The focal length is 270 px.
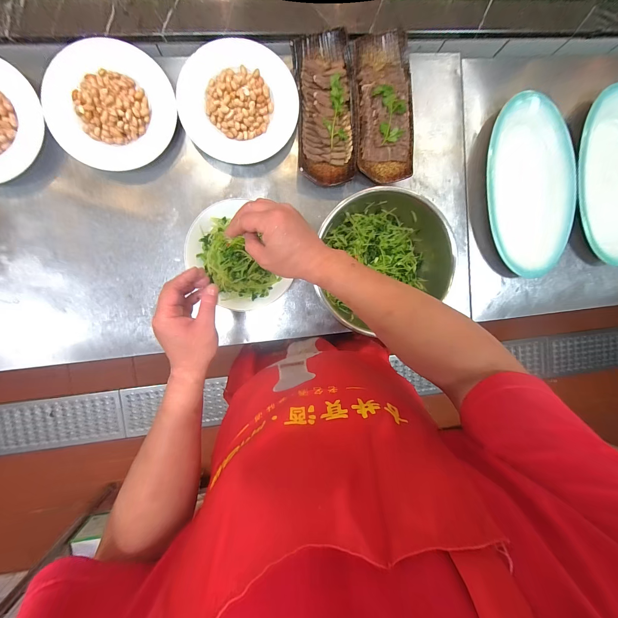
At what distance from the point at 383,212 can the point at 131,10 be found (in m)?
0.61

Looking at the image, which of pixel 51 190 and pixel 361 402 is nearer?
pixel 361 402

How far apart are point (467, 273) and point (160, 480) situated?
2.325 feet

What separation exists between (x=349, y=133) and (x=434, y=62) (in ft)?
0.90

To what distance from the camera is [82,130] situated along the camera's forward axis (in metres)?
0.53

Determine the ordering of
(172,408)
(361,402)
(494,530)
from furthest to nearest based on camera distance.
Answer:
(172,408) → (361,402) → (494,530)

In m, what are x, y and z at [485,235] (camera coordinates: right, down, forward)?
(0.425, -0.178, 0.660)

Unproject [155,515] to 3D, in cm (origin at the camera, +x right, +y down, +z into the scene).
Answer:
(-17.7, 23.8, 31.6)

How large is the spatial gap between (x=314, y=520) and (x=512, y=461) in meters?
0.16

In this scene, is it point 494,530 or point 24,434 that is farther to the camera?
point 24,434

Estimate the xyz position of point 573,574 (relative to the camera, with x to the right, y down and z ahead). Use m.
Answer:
(0.136, 0.137, 0.141)

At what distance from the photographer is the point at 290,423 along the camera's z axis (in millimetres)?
287

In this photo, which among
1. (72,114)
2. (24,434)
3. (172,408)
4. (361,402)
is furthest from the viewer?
(24,434)

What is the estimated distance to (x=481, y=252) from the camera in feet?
2.15

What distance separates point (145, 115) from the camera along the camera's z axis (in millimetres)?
539

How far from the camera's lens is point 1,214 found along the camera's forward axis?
552mm

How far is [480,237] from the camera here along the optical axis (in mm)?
667

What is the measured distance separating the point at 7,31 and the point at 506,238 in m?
1.13

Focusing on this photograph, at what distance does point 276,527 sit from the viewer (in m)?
0.17

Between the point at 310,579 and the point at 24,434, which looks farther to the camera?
the point at 24,434

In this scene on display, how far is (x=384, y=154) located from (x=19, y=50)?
0.73 meters

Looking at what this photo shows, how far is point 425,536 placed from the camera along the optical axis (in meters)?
0.17

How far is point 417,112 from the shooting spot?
2.056ft
